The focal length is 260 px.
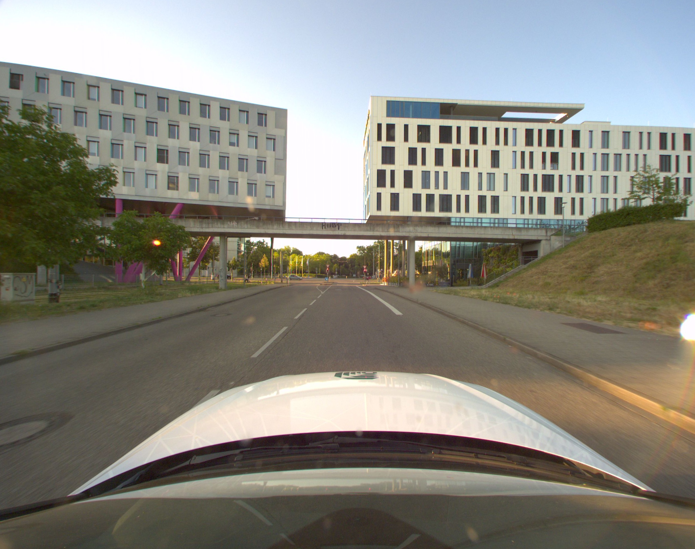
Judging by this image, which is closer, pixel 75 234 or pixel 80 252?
pixel 75 234

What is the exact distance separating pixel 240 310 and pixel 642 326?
43.8 feet

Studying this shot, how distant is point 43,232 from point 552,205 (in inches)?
2082

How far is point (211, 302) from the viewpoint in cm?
1448

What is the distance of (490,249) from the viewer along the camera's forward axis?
1486 inches

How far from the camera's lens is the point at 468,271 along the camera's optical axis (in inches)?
1545

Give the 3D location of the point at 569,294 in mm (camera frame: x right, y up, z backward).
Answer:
(11332, -1128, -13604)

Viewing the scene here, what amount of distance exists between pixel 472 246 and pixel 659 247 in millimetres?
31104

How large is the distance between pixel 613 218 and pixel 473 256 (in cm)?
2000

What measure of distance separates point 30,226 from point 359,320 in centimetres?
1195

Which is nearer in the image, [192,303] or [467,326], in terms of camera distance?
[467,326]

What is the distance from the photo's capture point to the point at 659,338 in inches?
204

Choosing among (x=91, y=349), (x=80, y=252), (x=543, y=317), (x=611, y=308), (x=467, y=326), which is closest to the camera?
(x=91, y=349)

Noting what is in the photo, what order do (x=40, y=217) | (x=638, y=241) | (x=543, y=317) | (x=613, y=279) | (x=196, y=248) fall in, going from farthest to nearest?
(x=196, y=248), (x=638, y=241), (x=613, y=279), (x=40, y=217), (x=543, y=317)

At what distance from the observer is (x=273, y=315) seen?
10.0 metres

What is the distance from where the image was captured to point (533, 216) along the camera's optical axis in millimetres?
39791

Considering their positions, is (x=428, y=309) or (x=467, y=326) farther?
(x=428, y=309)

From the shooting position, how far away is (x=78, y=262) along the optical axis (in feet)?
39.9

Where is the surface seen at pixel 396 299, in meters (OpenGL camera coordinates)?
(2.69, -1.59, -16.00)

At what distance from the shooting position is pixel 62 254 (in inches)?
454

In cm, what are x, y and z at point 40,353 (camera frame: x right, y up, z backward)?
(-627, -160, -522)

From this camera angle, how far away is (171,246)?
1777 centimetres

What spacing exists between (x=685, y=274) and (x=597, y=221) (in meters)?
13.2
